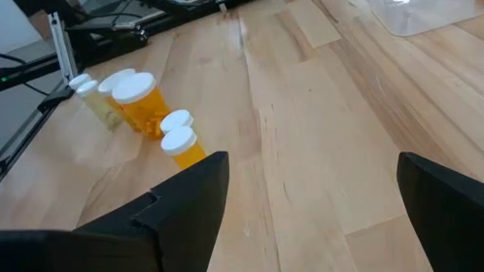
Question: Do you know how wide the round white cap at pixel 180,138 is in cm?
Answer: 2.6 centimetres, roughly.

